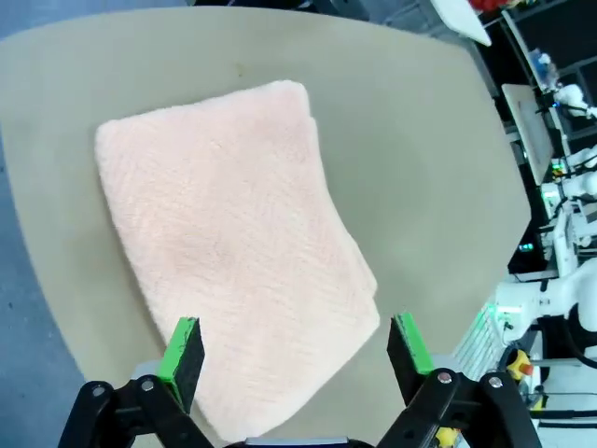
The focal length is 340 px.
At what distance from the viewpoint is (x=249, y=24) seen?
375 millimetres

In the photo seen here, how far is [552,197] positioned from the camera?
5.131 ft

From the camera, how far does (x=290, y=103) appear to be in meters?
0.361

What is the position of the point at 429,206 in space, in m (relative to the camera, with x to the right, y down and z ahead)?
(0.218, -0.038, 0.532)

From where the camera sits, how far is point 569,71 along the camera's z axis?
9.558 feet

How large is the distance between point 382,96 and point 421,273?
28.7cm

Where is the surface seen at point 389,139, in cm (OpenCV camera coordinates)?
(14.1, -13.8, 49.7)

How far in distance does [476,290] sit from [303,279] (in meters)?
0.437

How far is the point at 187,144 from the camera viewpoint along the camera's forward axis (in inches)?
11.36

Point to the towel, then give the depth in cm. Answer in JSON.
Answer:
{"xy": [234, 253], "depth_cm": 29.8}

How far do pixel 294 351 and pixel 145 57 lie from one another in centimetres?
32.7

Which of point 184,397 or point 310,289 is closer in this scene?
point 184,397

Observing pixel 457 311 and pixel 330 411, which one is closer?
pixel 330 411

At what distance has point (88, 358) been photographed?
219 mm

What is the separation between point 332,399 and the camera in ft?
1.147

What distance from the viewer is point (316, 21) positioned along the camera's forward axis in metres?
0.454

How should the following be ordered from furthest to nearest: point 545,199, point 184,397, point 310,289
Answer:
point 545,199 > point 310,289 > point 184,397

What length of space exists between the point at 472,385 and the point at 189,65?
36.0 cm
